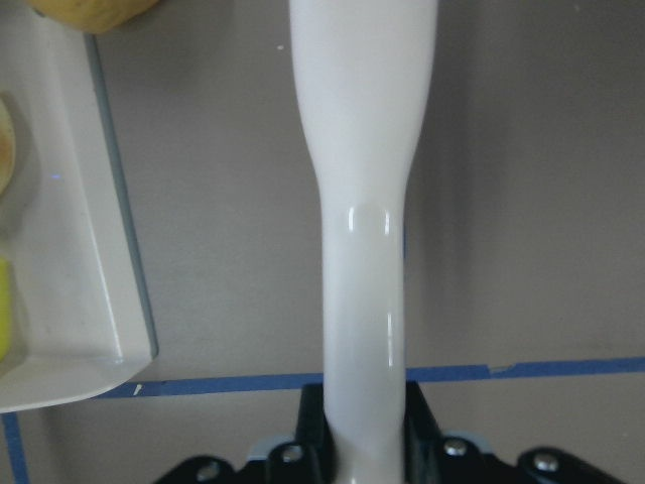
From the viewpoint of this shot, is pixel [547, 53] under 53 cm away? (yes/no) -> yes
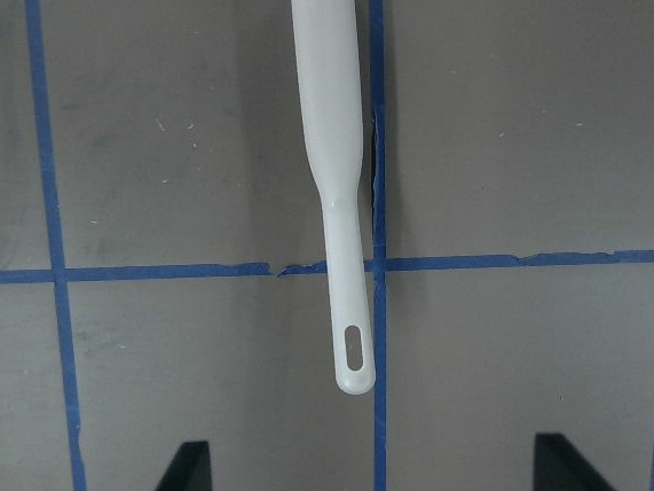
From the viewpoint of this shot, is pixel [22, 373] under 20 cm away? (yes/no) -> no
